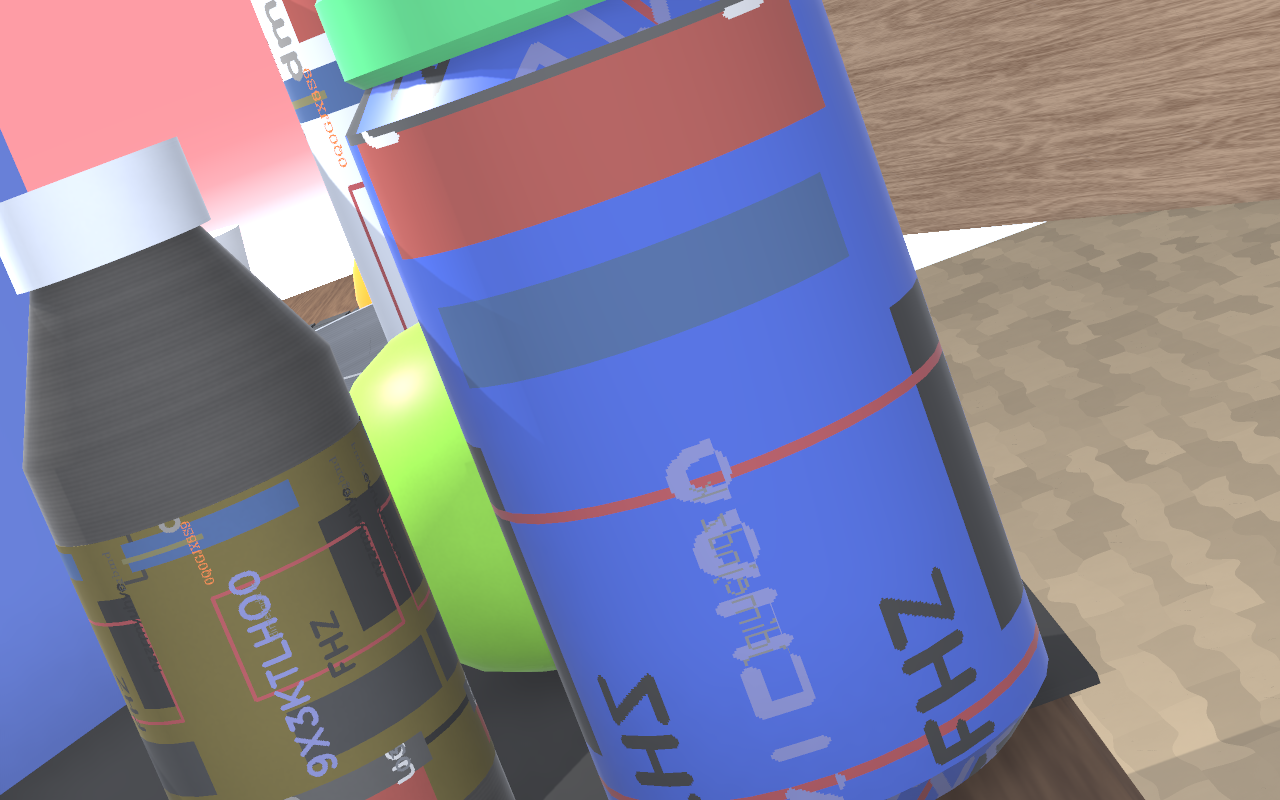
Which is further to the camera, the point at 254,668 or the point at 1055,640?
the point at 1055,640

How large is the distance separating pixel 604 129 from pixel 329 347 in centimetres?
7.1

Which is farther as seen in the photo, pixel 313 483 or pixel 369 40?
pixel 313 483

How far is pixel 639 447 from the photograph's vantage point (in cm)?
26.2

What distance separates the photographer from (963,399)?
3.676m

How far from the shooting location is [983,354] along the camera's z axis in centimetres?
394.4

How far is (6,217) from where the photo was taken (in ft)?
0.935

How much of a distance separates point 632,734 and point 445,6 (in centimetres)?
10.2

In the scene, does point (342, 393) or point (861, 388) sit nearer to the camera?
point (861, 388)

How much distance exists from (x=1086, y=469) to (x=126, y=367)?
9.357 feet

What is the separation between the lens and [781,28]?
262mm

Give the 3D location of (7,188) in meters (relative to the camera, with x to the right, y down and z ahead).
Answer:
(-0.153, -0.051, 0.490)

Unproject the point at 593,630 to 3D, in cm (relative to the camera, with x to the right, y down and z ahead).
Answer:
(-0.6, 3.1, 27.7)

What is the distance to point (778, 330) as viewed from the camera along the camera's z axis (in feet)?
0.855

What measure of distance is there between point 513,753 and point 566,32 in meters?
0.152

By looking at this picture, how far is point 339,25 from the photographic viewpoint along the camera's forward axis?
0.881ft

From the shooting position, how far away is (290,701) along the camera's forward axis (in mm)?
288

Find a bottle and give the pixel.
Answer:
(226, 510)
